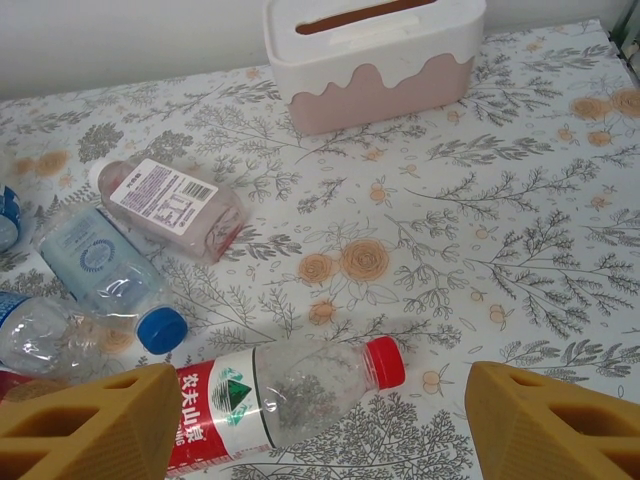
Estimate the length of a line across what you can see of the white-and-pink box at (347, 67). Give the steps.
Actual span ≈ 17.9 cm
Edge pixels: (272, 67), (471, 67)
Span in pixels = 471 − 272 = 199 px
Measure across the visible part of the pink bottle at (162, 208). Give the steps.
Actual span ≈ 6.5 cm
Edge pixels: (152, 238), (176, 170)
Span in pixels = √((176 − 152)² + (238 − 170)²) = 72 px
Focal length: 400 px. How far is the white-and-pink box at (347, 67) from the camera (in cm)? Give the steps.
Depth = focal length × actual span / span in pixels = 400 × 17.9 / 199 = 36.0 cm
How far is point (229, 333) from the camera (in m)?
0.31
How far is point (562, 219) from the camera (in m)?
0.31
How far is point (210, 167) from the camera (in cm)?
40.7
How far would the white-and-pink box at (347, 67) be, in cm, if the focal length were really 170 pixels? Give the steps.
Depth = focal length × actual span / span in pixels = 170 × 17.9 / 199 = 15.3 cm
